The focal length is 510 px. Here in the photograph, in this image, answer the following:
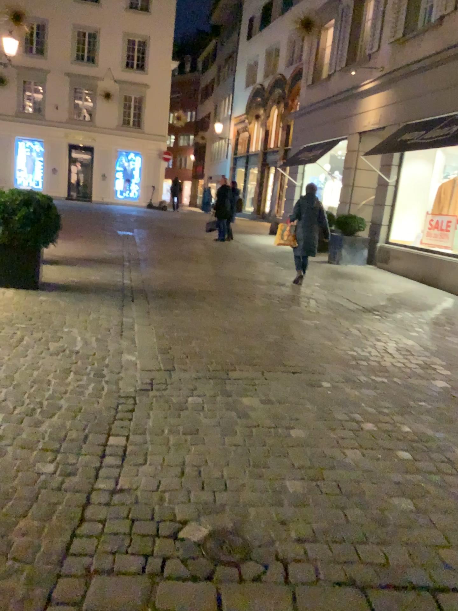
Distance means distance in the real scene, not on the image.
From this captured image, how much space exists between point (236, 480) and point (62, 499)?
29.5 inches

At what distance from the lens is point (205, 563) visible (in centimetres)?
178

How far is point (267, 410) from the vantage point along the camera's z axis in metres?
3.06

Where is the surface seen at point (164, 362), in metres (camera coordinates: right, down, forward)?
(-0.46, 0.47, 3.70)

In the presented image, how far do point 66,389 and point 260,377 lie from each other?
1.32 m

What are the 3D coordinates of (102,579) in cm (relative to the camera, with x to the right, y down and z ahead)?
(-41, 92, 166)

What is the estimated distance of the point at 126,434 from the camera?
103 inches

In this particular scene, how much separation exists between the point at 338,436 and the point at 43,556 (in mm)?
1641

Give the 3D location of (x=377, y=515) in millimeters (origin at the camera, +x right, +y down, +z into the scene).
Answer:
(624, 908, 2133)

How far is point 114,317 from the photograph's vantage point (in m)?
4.71

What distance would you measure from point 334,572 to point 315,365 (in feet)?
7.43

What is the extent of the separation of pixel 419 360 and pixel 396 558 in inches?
107

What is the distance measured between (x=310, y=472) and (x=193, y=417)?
769 mm

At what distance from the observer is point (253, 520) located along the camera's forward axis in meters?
2.03

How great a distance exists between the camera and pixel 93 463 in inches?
91.0

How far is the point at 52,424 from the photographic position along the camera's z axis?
259 cm

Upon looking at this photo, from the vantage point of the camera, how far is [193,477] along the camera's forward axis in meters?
2.29

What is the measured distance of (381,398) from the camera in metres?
3.43
